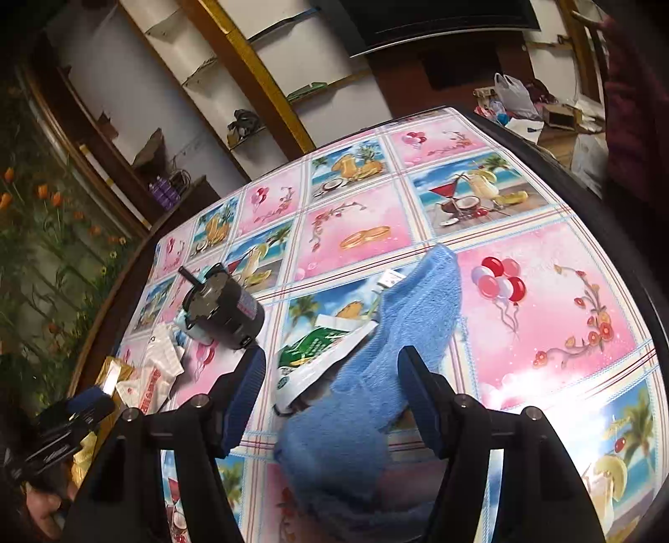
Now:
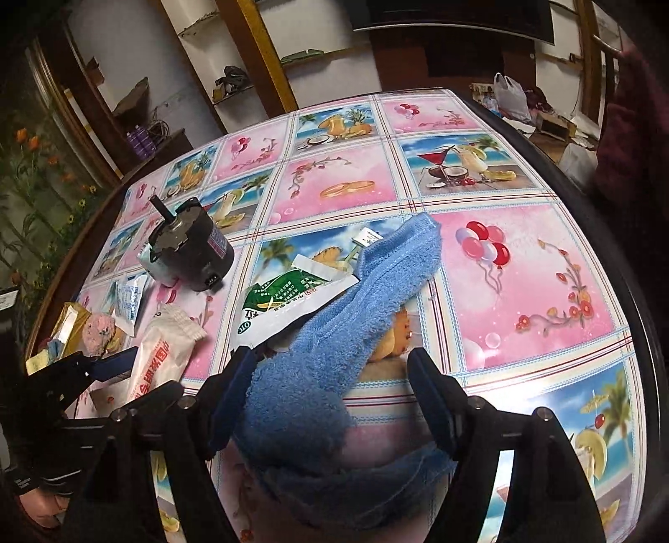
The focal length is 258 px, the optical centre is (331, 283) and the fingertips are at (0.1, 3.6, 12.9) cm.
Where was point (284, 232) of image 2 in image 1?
[310, 289]
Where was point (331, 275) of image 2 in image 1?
[353, 326]
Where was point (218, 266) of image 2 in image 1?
[250, 328]
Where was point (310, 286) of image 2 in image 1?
[335, 339]
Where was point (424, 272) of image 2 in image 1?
[446, 315]
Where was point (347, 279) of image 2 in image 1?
[367, 325]
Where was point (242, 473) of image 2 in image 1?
[283, 511]
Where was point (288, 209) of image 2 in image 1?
[311, 264]
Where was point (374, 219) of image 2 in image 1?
[393, 268]
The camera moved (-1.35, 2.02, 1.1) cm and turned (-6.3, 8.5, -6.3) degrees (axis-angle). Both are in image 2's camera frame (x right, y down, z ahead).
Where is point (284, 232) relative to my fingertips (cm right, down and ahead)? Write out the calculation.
Same point in image 1: (310, 289)
Lens distortion: small
With the camera's turn undone = (310, 289) rotated by (6.3, -8.5, 6.3) degrees = (272, 256)
Parallax in y = 256 - 232 = 24 px
Pixels from centre = 256 - 283 = -27 px
Depth = (focal length * move down - pixels from centre * move ahead) / parallax = (258 * 2.02 - (-27) * 1.1) / 24 = (521.16 - (-29.7)) / 24 = 550.86 / 24 = 23.0 cm
Right of the camera = (x - centre x) * depth / focal length = (284 - 331) * 23.0 / 258 = -4.2 cm
Down from the camera = (y - centre y) * depth / focal length = (232 - 283) * 23.0 / 258 = -4.5 cm
From the fingertips = (right, down, depth) - fingertips = (-4.2, -4.5, 23.0) - (0.1, 3.6, 12.9) = (-4.3, -8.1, 10.1) cm
Would the fingertips close on that exact spot? no
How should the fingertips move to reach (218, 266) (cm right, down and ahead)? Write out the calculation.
Same point in image 1: (250, 328)
Lens distortion: too large to triangulate
Estimated depth ≈ 20.3 cm
Right of the camera ≈ -9.6 cm
Down from the camera ≈ -1.4 cm
From the fingertips = (right, down, depth) - fingertips = (-9.6, -1.4, 20.3) - (0.1, 3.6, 12.9) = (-9.7, -5.0, 7.4) cm
Would the fingertips close on that exact spot? no
